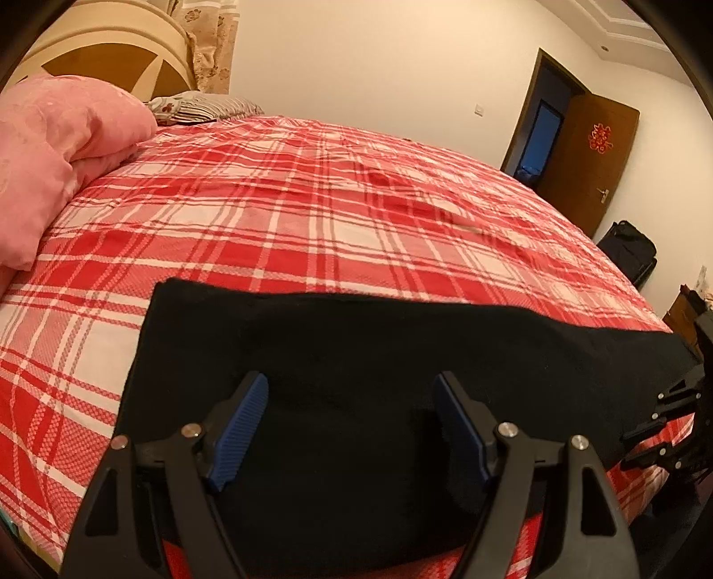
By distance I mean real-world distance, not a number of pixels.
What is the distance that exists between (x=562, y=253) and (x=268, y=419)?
0.630 metres

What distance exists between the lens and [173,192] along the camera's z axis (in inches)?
10.09

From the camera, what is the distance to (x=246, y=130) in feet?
1.976

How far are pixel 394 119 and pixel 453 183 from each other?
1.707 metres

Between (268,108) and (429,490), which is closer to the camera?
(429,490)

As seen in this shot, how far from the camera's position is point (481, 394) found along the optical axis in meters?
0.130

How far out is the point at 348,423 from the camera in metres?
0.107

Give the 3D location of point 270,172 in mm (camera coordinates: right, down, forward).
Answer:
(-126, -174, 364)

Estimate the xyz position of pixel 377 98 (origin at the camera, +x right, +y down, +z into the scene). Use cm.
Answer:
(17.5, -151.7, 177.2)

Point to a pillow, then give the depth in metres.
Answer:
[196,107], 0.684 metres

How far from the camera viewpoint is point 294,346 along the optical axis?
129 millimetres

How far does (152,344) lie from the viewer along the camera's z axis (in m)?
0.101

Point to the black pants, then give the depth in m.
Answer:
(366, 392), 0.120 m

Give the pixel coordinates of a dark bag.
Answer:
(629, 249)

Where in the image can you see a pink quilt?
(58, 151)

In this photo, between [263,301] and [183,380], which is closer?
[183,380]

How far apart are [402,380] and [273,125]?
0.932m

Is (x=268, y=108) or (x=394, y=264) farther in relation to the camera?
(x=268, y=108)

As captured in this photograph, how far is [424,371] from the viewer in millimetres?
134

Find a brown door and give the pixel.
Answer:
(593,156)

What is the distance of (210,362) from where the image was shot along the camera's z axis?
0.357 feet

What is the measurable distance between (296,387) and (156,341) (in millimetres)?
73
